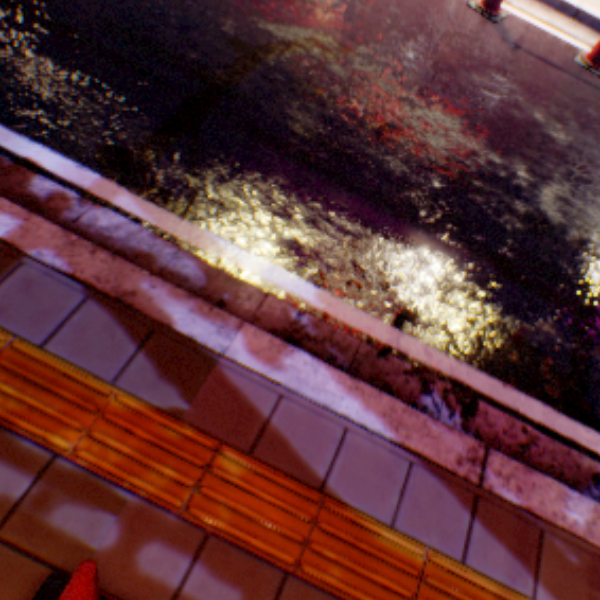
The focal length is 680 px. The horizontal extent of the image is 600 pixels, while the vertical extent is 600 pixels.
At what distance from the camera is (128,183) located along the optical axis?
4.18 meters

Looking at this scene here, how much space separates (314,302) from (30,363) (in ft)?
4.90

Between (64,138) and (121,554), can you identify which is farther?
(64,138)

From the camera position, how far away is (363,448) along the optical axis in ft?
10.9

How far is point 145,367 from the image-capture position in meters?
3.30

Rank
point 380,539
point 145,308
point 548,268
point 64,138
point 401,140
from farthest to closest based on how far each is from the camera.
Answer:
point 401,140 > point 548,268 > point 64,138 > point 145,308 > point 380,539

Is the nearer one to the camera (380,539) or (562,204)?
(380,539)

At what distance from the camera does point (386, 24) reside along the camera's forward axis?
20.3 feet

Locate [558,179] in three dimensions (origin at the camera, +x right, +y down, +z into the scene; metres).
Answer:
(2.20, -1.02, 5.43)

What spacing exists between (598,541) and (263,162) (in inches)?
117

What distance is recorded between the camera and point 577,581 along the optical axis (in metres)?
3.22

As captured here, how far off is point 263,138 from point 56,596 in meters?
2.98

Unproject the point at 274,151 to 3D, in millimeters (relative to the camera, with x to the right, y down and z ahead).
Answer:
(-162, -1048, 4684)

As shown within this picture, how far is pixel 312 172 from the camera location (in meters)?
4.66

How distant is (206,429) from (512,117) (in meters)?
4.11

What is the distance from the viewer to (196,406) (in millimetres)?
3257

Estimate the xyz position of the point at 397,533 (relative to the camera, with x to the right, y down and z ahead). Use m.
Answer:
(0.45, 0.98, 3.15)

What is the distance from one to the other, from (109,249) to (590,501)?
282 cm

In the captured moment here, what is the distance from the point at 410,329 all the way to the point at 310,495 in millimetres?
1294

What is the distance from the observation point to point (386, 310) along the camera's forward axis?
13.5ft

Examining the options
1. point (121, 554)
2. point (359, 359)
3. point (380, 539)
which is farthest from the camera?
point (359, 359)

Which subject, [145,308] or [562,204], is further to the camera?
[562,204]

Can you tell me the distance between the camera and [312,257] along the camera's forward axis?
4213 mm
